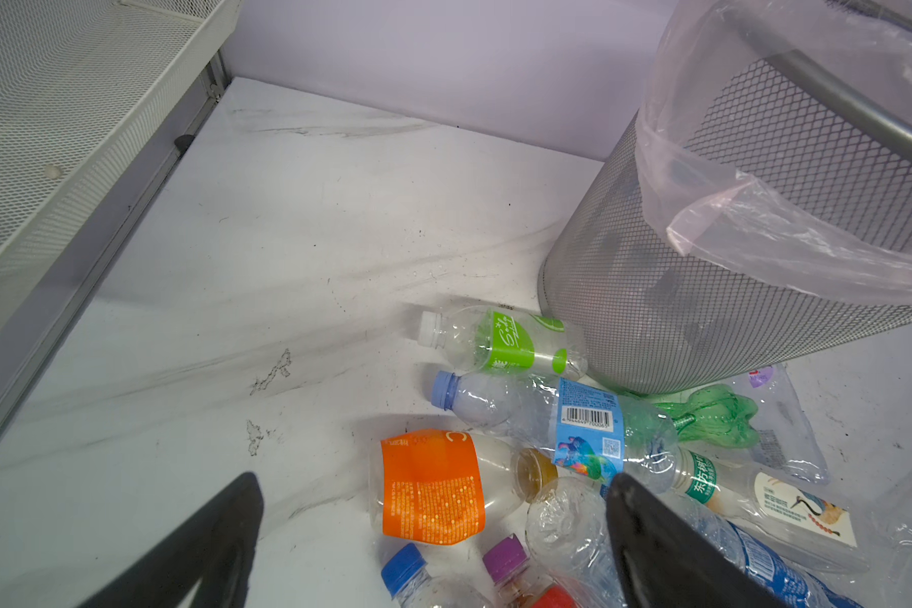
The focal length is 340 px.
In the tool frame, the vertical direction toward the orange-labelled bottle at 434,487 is down.
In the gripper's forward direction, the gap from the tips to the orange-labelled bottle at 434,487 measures 10.8 cm.
